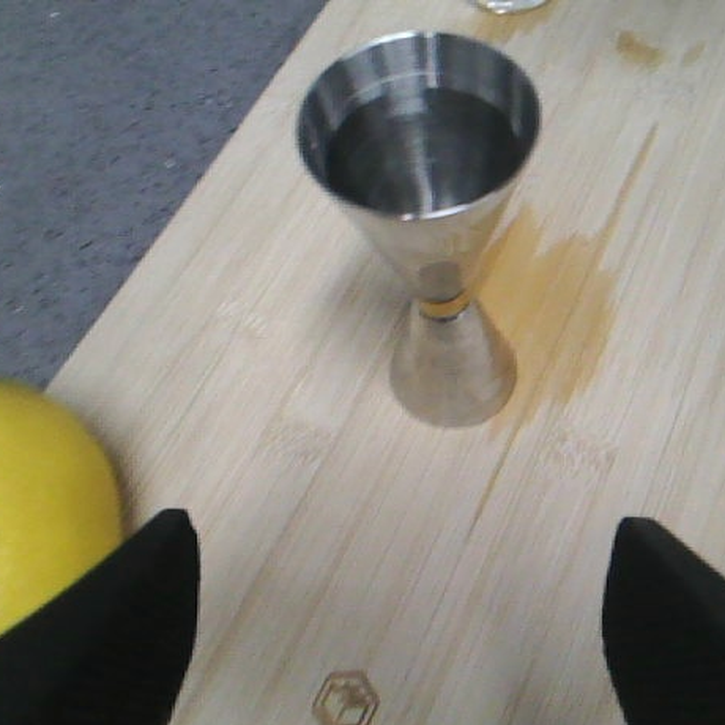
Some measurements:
(1) Sweeping across the image from its left edge, which of the jigger seen at 418,126 or the lemon seen at 8,484 would the gripper draw level with first?
A) the jigger
B) the lemon
Solution: B)
(2) Going by the picture, should the lemon seen at 8,484 be shifted right or left to make it less off-centre?
A) right
B) left
Solution: A)
(3) Sorting by position in the frame with the highest in the image listed first, which of the lemon seen at 8,484 or the jigger seen at 418,126 comes first?
A) the lemon
B) the jigger
Solution: B)
